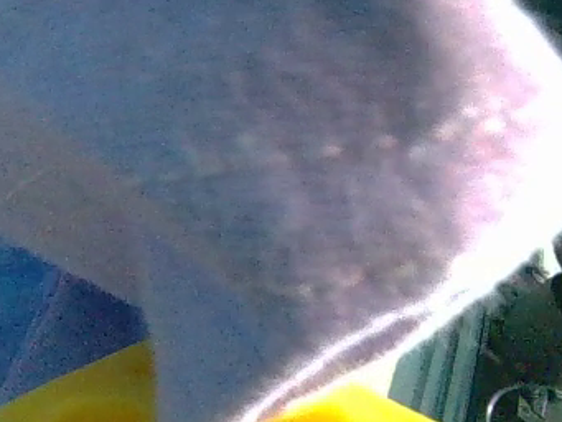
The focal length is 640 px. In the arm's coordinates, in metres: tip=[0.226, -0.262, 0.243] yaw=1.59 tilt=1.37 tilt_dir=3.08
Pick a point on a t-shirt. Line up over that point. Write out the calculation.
T-shirt: at (243, 104)
Going straight down, the gripper lands: below the picture
Error right in the picture ≈ -0.016 m
Error up in the picture ≈ -0.007 m (measured parallel to the ground, though from here the point appears above the landing spot)
Picture right, in the arm's axes = (cos(yaw), sin(yaw)) = (cos(1.59), sin(1.59)) = (-0.019, 1.000)
Picture up, in the arm's axes = (-sin(yaw), cos(yaw)) = (-1.000, -0.019)
Move = error right * picture right + error up * picture up = -0.016 * (-0.019, 1.000) + (-0.007) * (-1.000, -0.019) = (0.007, -0.016) m
Target = tip + move = (0.226, -0.262) + (0.007, -0.016) = (0.233, -0.278) m
Distance to move = sqrt(0.007^2 + (-0.016)^2) = 0.017 m
Lined up before the move (within 0.02 m)? 0.017 < 0.02, so yes
